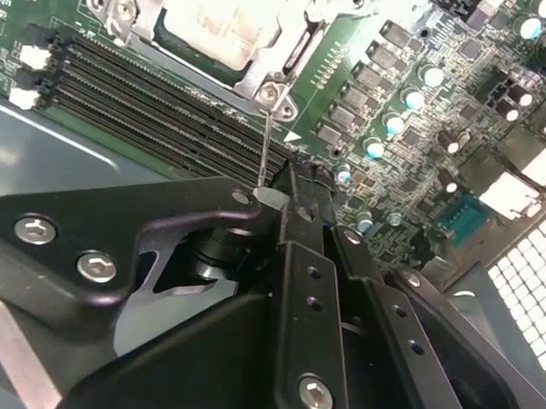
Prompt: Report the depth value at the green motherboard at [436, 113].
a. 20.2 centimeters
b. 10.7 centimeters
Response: a. 20.2 centimeters

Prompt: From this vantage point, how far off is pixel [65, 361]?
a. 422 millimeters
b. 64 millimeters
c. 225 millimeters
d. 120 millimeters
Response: b. 64 millimeters

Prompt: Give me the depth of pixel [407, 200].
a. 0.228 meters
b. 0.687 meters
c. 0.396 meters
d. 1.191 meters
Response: a. 0.228 meters

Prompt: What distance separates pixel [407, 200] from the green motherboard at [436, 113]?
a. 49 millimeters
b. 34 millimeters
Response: a. 49 millimeters

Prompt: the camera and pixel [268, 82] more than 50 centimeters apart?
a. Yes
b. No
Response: b. No

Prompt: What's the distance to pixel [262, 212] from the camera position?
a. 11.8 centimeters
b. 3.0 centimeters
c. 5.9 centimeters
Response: a. 11.8 centimeters

